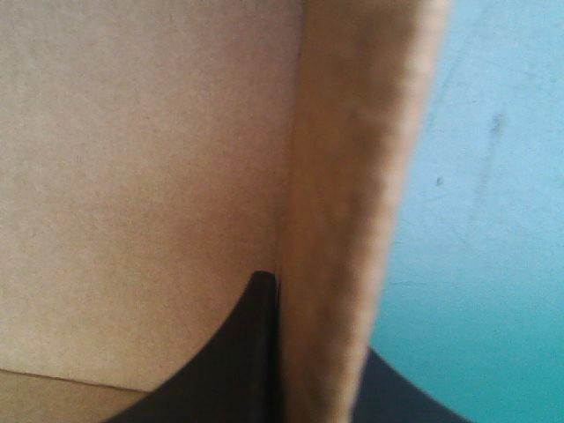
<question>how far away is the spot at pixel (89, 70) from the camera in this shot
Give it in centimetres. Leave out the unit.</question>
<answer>20.8</answer>
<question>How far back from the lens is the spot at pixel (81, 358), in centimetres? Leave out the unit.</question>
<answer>23.3</answer>
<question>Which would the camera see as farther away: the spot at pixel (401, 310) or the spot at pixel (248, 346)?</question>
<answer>spot at pixel (401, 310)</answer>
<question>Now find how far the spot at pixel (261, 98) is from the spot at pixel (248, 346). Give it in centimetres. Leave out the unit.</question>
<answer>14.6</answer>
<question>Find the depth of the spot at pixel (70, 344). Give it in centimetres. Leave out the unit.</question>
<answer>23.2</answer>
